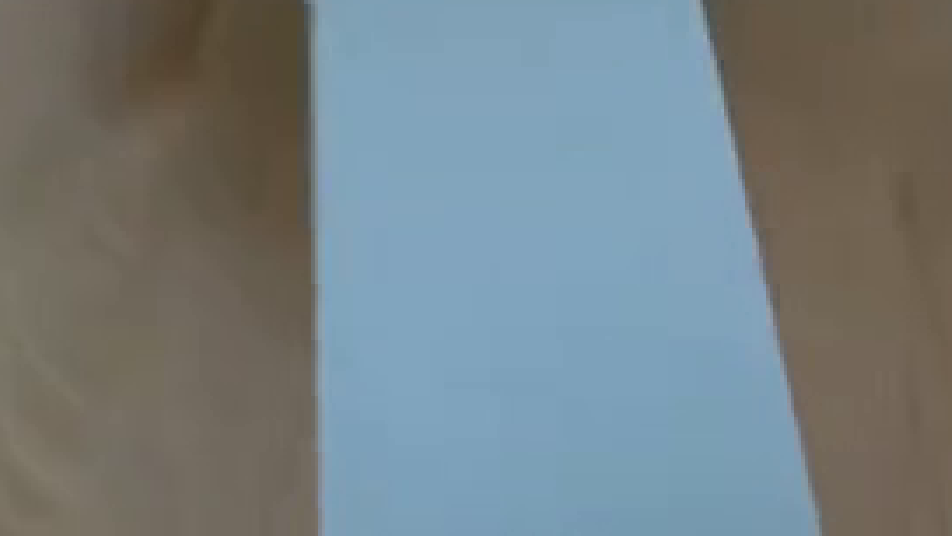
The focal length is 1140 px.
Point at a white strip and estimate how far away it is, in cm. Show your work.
Position in the image: (558, 411)
Edge pixels: (317, 270), (757, 249)
Span in the image = √((757 − 317)² + (270 − 249)²) = 441 px
Actual span ≈ 4.6 cm
Depth = focal length × actual span / span in the image = 1140 × 4.6 / 441 = 11.9 cm
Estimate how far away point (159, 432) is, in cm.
15.3
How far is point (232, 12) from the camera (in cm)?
17.3
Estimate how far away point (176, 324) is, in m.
0.157
